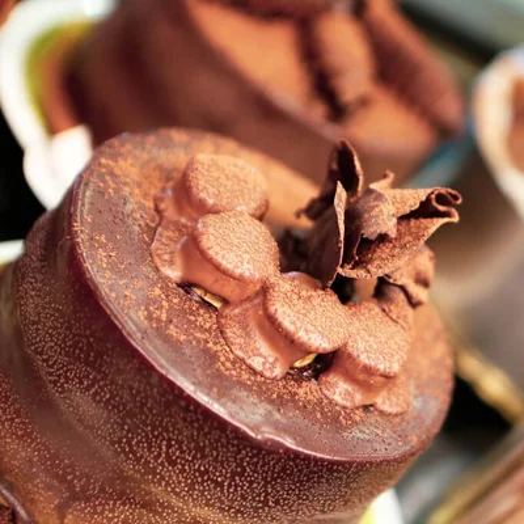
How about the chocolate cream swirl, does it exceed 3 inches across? No.
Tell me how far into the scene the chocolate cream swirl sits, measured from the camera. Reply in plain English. The photo places the chocolate cream swirl at a depth of 8 inches.
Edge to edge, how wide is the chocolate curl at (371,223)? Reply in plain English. In reality, the chocolate curl at (371,223) is 1 inch wide.
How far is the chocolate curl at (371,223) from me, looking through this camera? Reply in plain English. The z-distance from the camera to the chocolate curl at (371,223) is 8 inches.
